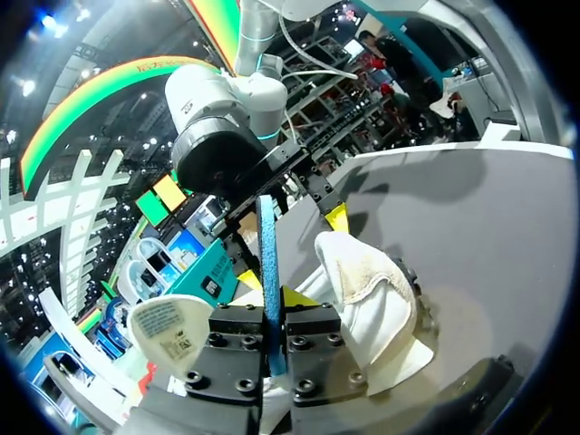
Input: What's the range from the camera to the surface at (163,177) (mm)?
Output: 5781 millimetres
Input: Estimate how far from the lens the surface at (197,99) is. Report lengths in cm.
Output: 19 centimetres
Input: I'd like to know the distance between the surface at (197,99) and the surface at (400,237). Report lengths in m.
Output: 0.31 metres
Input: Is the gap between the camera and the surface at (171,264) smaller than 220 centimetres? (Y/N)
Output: N
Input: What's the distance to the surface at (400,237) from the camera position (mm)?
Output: 218 millimetres
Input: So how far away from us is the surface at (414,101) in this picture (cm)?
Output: 157 centimetres
